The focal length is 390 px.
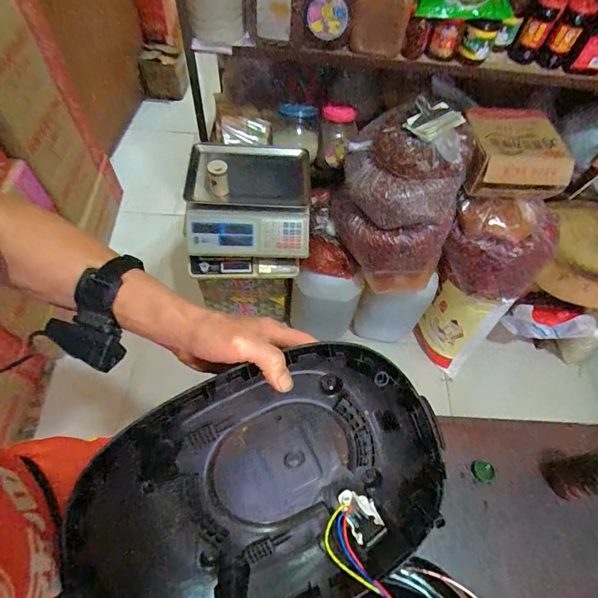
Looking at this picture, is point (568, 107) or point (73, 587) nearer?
point (73, 587)

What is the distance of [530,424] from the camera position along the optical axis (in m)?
0.67

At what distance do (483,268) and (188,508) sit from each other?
3.270ft

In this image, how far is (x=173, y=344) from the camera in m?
0.36

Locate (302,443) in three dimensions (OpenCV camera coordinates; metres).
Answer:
(0.004, 0.156, 0.424)

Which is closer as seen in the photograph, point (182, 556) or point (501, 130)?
point (182, 556)

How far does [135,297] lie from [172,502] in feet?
0.69

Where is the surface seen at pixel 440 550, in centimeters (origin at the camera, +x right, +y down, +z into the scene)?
(21.6, 38.4, 59.9)

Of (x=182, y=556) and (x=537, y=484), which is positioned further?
(x=537, y=484)

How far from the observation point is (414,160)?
0.96 meters

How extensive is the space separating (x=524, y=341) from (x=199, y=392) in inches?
64.74

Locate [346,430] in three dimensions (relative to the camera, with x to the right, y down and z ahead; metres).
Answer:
(0.051, 0.142, 0.423)

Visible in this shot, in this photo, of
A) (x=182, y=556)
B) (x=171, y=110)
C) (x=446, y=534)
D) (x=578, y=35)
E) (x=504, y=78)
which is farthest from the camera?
(x=171, y=110)

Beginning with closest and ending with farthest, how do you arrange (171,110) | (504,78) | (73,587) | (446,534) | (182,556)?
(73,587) < (182,556) < (446,534) < (504,78) < (171,110)

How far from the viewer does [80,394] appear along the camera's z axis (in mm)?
1475

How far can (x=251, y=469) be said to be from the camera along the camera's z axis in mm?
415

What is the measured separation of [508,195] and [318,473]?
94.8 cm

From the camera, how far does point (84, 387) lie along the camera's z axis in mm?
1477

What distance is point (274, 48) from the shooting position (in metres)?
1.03

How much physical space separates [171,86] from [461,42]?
1.54 m

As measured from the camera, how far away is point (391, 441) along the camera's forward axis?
16.50 inches

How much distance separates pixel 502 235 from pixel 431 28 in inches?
22.01

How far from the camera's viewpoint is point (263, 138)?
1322 millimetres
